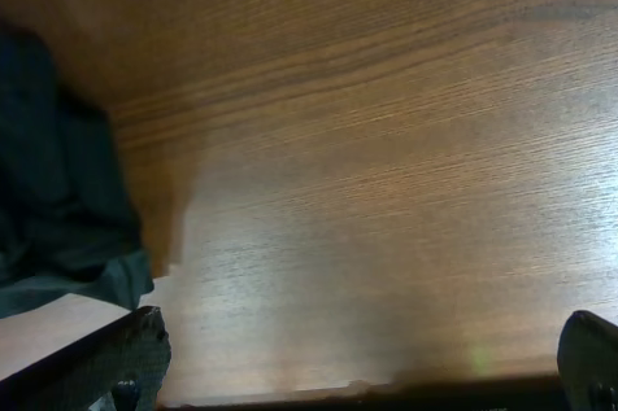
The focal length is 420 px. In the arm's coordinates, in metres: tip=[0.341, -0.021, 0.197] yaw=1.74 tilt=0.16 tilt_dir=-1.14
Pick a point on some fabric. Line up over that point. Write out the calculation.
Fabric: pixel (46, 222)
Spot straight below the gripper: (413, 89)
Gap right in the picture ≈ -0.269 m
Gap up in the picture ≈ -0.101 m
Picture right, in the arm's axes = (cos(yaw), sin(yaw)) = (cos(1.74), sin(1.74)) = (-0.168, 0.986)
Picture up, in the arm's axes = (-sin(yaw), cos(yaw)) = (-0.986, -0.168)
Move = gap right · picture right + gap up · picture up = -0.269 · (-0.168, 0.986) + (-0.101) · (-0.986, -0.168) = (0.145, -0.248) m
New position = tip + move = (0.341, -0.021) + (0.145, -0.248) = (0.486, -0.269) m
Length of the move = √(0.145² + (-0.248)²) = 0.287 m
Lined up already (within 0.02 m)? 0.287 ≥ 0.02, so no
